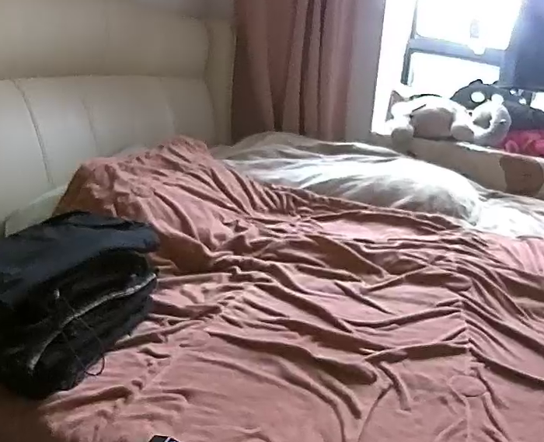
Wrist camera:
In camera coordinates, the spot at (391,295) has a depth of 0.837 meters.
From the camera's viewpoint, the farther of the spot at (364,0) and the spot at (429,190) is the spot at (364,0).
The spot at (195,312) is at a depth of 0.739 meters.
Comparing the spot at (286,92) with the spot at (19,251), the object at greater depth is the spot at (286,92).
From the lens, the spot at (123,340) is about 0.642 meters away.
